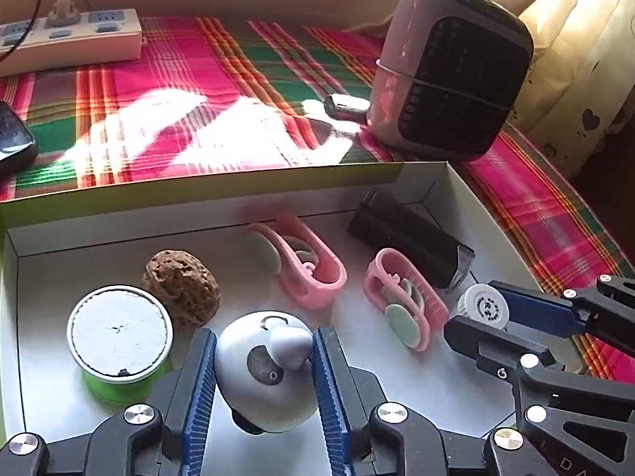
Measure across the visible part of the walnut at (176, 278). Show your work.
True span ≈ 3.2 cm
Opposite edges: (157, 252), (208, 322)
Span in the image = √((208 − 157)² + (322 − 252)²) = 87 px
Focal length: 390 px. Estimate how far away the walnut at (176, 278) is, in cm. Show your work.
Distance = focal length × true span / span in the image = 390 × 3.2 / 87 = 14.3 cm
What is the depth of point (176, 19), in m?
0.38
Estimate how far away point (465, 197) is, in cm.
20.7
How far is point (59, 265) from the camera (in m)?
0.16
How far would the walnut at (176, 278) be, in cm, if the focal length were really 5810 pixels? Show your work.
Distance = focal length × true span / span in the image = 5810 × 3.2 / 87 = 213.7 cm
